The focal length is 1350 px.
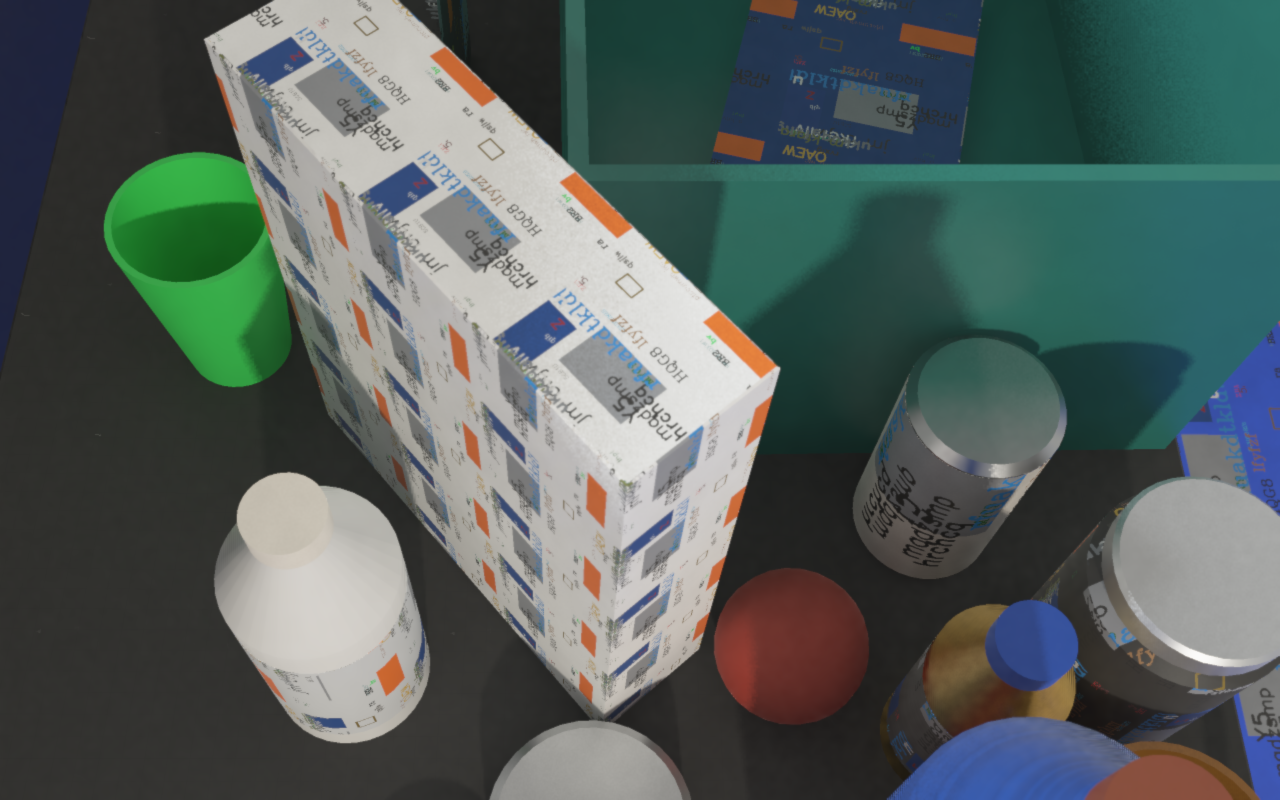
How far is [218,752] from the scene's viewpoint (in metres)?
0.58

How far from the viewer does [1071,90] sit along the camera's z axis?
777 mm

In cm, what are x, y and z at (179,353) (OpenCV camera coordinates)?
(-23.0, -2.3, 67.6)

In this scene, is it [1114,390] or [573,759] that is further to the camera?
[1114,390]

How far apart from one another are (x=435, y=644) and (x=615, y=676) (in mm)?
116

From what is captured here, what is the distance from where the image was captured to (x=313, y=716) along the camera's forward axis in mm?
554

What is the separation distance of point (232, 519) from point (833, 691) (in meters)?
0.29

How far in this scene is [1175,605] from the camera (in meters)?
0.48

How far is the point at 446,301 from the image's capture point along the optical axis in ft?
1.30

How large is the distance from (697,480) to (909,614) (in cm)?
25.7

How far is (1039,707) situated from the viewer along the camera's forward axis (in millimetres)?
498

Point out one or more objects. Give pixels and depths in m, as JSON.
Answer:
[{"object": "ball", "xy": [791, 646], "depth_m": 0.553}, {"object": "can", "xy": [957, 454], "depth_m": 0.535}]

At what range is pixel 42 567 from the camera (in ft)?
2.04

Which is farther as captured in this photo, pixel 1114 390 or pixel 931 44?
pixel 931 44

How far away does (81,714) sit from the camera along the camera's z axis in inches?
23.22

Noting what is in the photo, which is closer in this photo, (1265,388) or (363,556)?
(363,556)

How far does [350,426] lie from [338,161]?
0.24 metres

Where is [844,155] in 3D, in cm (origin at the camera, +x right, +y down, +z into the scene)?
(10.9, -13.1, 72.3)
